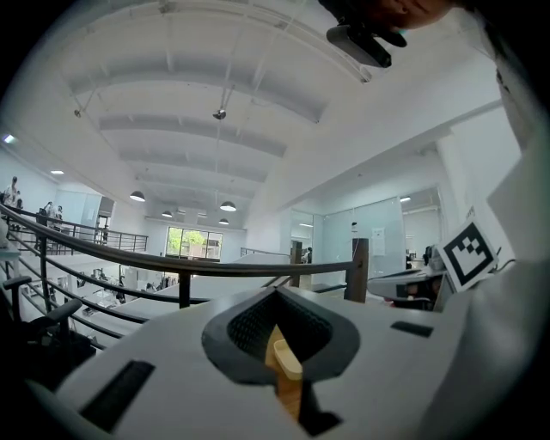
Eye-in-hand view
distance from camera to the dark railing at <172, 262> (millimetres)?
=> 568 mm
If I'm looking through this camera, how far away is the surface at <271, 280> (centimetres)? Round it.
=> 229 cm
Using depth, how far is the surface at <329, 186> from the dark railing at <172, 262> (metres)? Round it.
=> 2.23 m
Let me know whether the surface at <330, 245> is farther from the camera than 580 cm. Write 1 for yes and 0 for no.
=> 0
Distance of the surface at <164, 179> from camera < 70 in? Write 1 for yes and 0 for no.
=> 0
